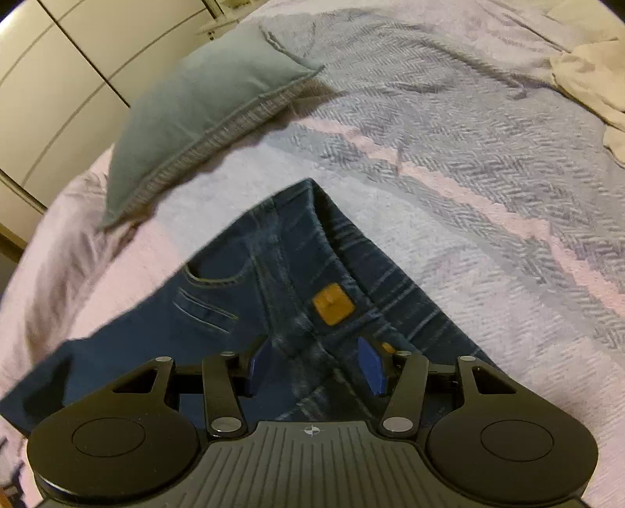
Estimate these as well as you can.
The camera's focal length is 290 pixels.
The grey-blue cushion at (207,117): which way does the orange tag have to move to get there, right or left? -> left
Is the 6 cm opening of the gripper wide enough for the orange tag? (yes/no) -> yes
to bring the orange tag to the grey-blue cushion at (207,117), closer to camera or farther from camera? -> farther
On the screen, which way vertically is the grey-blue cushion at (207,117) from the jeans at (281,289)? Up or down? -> up
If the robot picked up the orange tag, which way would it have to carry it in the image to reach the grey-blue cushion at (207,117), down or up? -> up
